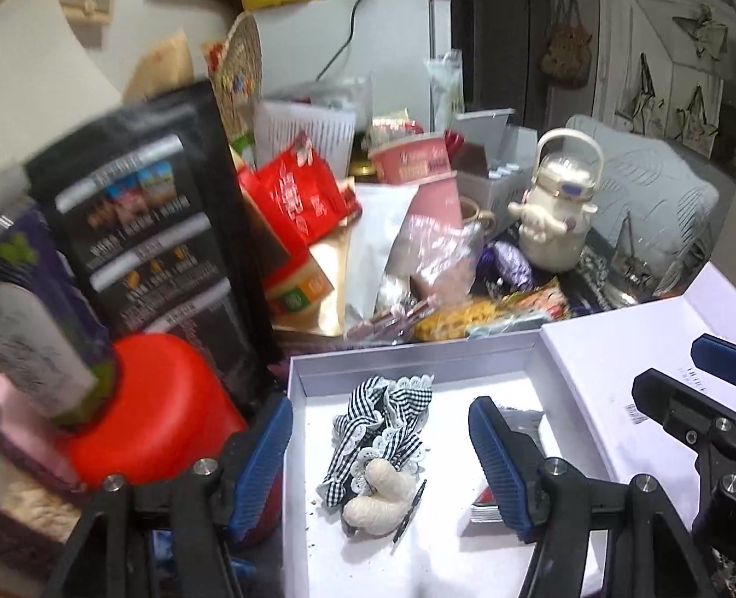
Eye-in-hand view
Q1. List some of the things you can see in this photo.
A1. Open white box, checked fabric, black pouch, red packets, pink paper cups, cream bottle, gripper fingers

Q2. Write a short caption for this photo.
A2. Black and blue gripper fingers reach over an open white box in front of a cluttered pile of packets, cups and bottles.

Q3. For the log: distance between the point at (312, 154) and the checked cloth at pixel (381, 423)? Use a full sentence.
A3. The distance from the point at (312, 154) to the checked cloth at pixel (381, 423) is 28.7 cm.

Q4. Is the point at (367, 396) or the point at (312, 154) the nearer one? Use a full sentence.
A4. For the point at (367, 396) versus the point at (312, 154), closer to the camera is the point at (367, 396).

Q5. how far is the point at (492, 550) from the point at (530, 86) in real life
Use a full sentence.
A5. The distance separating the point at (530, 86) and the point at (492, 550) is roughly 315.2 cm.

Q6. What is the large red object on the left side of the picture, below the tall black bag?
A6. It is a rounded red container or lid.

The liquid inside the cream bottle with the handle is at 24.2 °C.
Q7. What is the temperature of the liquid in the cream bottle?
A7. 24.2 °C

Q8. the depth at the checked cloth at pixel (381, 423)? Use a full sentence.
A8. The checked cloth at pixel (381, 423) sits 22.2 cm from the camera.

